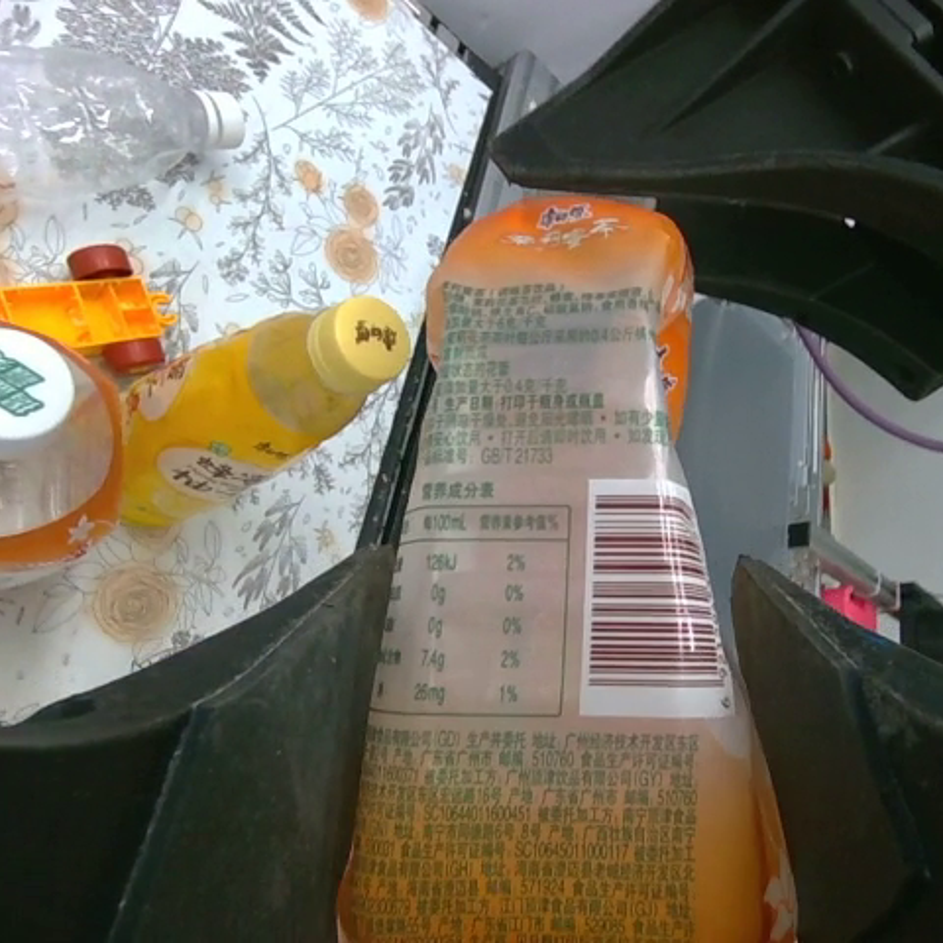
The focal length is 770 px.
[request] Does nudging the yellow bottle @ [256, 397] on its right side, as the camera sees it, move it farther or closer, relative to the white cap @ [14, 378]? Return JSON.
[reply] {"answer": "closer"}
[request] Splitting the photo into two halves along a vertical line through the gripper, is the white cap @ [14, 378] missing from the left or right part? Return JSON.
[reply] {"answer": "right"}
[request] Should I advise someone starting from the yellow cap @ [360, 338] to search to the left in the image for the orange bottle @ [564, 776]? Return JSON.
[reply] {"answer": "no"}
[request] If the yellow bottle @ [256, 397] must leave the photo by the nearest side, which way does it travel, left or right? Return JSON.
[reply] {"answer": "left"}
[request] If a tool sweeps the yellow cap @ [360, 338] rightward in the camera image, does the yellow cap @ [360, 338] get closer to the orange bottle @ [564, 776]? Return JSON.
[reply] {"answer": "yes"}
